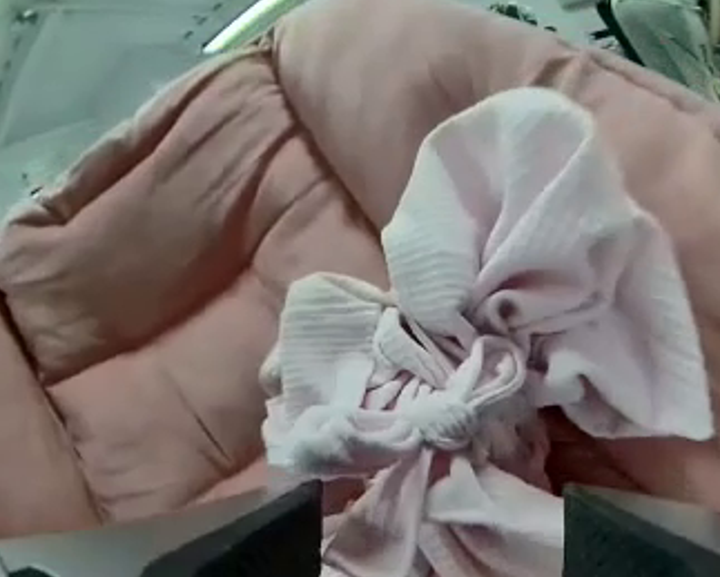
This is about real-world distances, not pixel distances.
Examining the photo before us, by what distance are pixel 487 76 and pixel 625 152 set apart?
10.6cm

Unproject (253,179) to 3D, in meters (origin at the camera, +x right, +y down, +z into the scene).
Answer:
(-0.097, -0.097, 0.301)

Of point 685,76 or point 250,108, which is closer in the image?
point 250,108

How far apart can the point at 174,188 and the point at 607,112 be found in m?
0.328

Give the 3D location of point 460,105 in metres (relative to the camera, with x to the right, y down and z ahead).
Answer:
(0.062, -0.123, 0.205)

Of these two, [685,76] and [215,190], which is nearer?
[215,190]

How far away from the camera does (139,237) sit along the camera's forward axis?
0.939ft

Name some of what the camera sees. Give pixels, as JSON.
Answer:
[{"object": "cloth", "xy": [460, 433]}]

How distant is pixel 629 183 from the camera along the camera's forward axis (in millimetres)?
124

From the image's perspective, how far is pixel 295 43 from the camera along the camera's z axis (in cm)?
31.2

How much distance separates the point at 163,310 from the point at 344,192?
192 mm

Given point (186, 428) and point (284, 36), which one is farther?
point (284, 36)

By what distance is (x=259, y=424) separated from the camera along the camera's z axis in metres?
0.270

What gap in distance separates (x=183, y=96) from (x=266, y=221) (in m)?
0.155

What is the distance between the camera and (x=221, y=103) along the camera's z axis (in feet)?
1.005

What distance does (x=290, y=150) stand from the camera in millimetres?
314

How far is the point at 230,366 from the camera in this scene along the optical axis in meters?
0.281

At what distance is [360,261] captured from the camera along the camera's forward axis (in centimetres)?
27.7
